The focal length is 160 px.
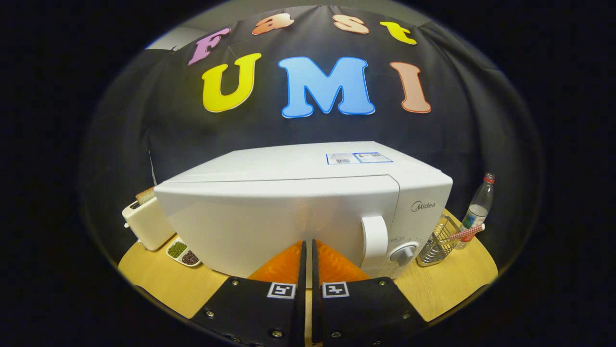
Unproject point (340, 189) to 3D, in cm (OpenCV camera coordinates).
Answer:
(2.1, 0.8, 11.9)

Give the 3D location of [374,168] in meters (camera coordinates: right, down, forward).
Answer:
(0.065, -0.014, 0.155)

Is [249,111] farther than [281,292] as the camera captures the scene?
Yes

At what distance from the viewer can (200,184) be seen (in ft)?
0.461

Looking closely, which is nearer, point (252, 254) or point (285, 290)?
point (285, 290)

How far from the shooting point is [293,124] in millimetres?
541

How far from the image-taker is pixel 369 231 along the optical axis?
11.3 cm

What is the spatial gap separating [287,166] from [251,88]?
1.786 ft

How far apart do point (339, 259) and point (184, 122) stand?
838 millimetres

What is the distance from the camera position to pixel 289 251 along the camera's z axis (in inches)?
4.65

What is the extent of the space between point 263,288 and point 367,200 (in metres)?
0.103

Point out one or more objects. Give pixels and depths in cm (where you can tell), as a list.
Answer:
- white vertical handle (374, 241): 10.9 cm
- light wooden table (159, 279)
- round dial (403, 253): 14.3 cm
- clear bottle (477, 209)
- wire basket (435, 246)
- microwave (308, 202): 12.2 cm

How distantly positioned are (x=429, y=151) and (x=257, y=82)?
0.748 meters

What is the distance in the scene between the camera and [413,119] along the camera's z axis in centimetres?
47.9

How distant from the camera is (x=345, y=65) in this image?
0.432 metres

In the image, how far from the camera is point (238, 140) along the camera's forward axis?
568mm

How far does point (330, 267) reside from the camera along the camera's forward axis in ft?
0.307

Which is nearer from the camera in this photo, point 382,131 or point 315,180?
point 315,180
